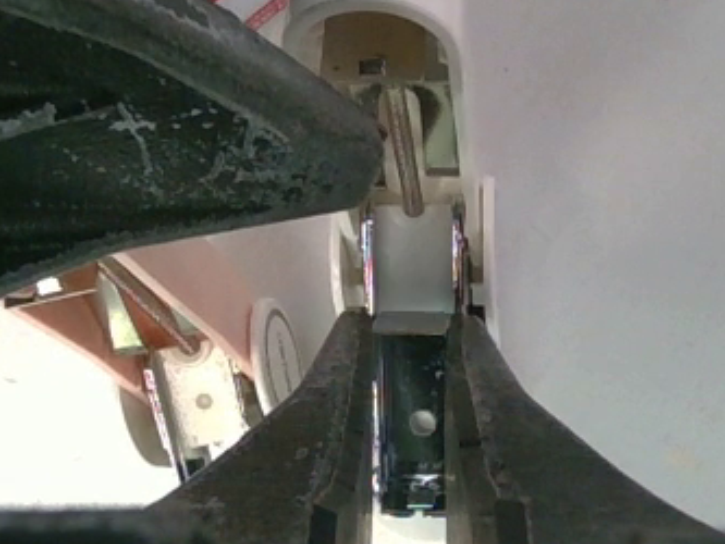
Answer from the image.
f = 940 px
I'm checking: the spot at (325,529) further than 4 cm from the camera?
yes
Tell me: the spot at (72,379) or the spot at (351,540), which is nearer the camera?
the spot at (351,540)
Along the viewing direction, how far away is the spot at (44,220)?
9.0 cm
What's the depth of the spot at (123,140) in this frame?
8.3 cm
distance the spot at (72,379) and the spot at (44,220)
10.4 cm
